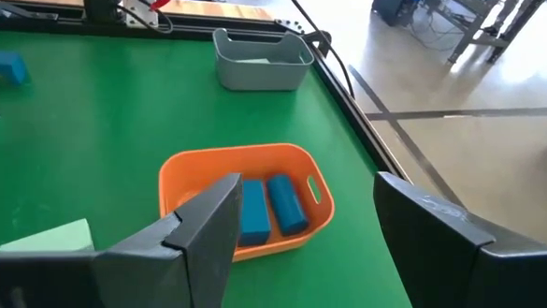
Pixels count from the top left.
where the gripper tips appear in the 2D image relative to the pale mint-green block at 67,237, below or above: Above.
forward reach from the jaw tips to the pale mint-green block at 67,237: 4in.
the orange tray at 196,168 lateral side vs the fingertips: Left.
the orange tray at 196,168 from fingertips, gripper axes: Left by 4in, down by 3in, forward by 7in.
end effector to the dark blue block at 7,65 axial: 11in.
